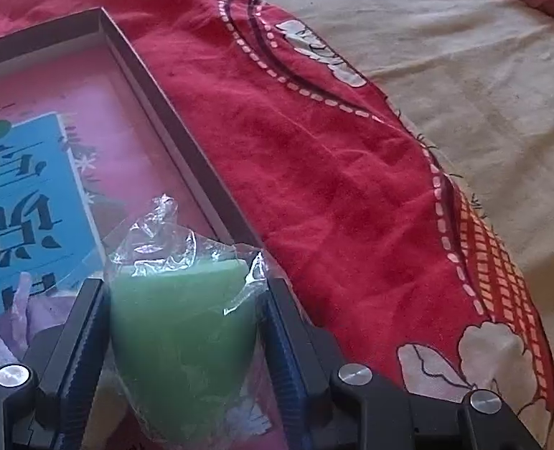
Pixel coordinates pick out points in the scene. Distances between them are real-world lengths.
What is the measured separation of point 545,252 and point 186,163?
0.184 m

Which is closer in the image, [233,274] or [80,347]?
[80,347]

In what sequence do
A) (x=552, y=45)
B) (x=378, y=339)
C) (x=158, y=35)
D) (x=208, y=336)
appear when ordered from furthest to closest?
(x=552, y=45)
(x=158, y=35)
(x=378, y=339)
(x=208, y=336)

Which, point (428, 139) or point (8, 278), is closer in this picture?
point (8, 278)

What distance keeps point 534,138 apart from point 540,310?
0.125 m

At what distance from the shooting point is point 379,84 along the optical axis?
26.5 centimetres

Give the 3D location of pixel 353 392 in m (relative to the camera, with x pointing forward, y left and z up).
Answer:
(0.080, -0.016, -0.032)

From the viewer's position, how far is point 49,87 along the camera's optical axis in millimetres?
246

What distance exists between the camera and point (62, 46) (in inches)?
10.36

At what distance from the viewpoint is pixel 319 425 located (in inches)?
3.05

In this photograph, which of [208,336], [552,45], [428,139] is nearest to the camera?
[208,336]

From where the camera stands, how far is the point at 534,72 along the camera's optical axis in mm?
297

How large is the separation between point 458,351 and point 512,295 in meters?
0.039

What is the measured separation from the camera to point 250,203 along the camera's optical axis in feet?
0.650

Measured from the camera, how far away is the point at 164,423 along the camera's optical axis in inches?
4.19

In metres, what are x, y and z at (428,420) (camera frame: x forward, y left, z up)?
(0.078, -0.031, -0.038)

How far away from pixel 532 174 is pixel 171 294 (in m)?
0.221

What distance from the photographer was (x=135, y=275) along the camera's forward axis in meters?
0.110

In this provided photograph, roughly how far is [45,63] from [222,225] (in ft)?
0.634

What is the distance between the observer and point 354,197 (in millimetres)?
200

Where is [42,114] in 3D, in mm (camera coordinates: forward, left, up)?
(231, 138, 65)

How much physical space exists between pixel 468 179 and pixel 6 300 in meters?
0.231
